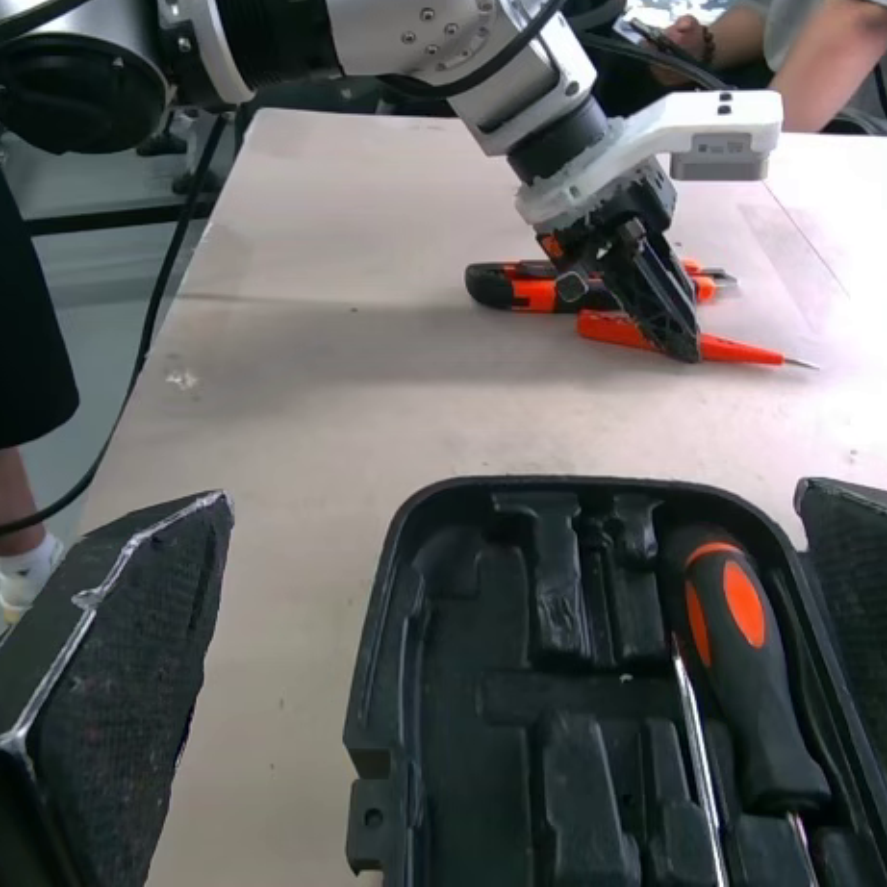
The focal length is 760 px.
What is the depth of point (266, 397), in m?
0.34
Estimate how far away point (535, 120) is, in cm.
32.2
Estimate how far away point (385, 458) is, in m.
0.31
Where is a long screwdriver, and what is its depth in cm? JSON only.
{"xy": [734, 632], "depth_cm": 22.7}
